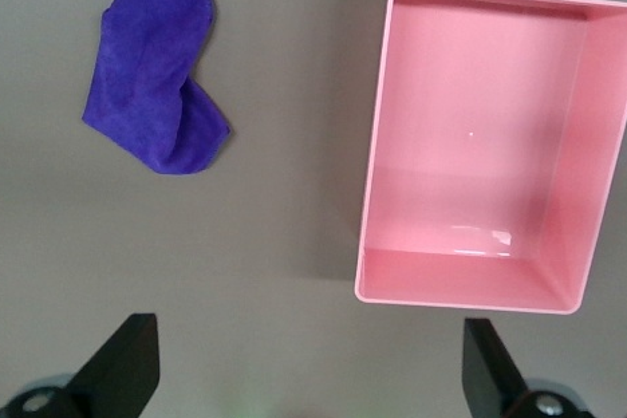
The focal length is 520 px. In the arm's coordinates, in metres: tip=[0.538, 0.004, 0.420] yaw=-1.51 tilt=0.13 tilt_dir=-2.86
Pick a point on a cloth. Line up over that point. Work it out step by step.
Cloth: at (157, 77)
Spot straight below the gripper: (325, 99)
Error right in the picture ≈ -0.176 m
Error up in the picture ≈ 0.030 m
Picture right, in the arm's axes = (cos(yaw), sin(yaw)) = (cos(-1.51), sin(-1.51)) = (0.061, -0.998)
Picture up, in the arm's axes = (-sin(yaw), cos(yaw)) = (0.998, 0.061)
Move = error right × picture right + error up × picture up = -0.176 × (0.061, -0.998) + 0.030 × (0.998, 0.061) = (0.019, 0.177) m
Goal = tip + move = (0.538, 0.004) + (0.019, 0.177) = (0.557, 0.181) m
Distance to move = √(0.019² + 0.177²) = 0.178 m
Lined up already (within 0.02 m)? 0.178 ≥ 0.02, so no
